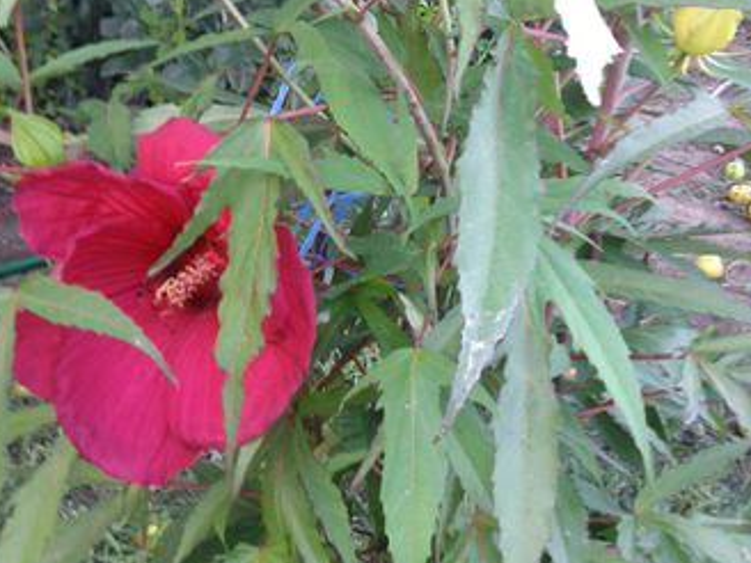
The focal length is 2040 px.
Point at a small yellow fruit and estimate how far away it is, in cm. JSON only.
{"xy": [706, 21], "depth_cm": 106.9}
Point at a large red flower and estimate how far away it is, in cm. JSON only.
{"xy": [165, 307], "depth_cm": 100.3}
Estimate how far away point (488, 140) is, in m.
0.85
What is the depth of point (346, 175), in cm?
101.8
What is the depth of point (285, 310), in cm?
97.9
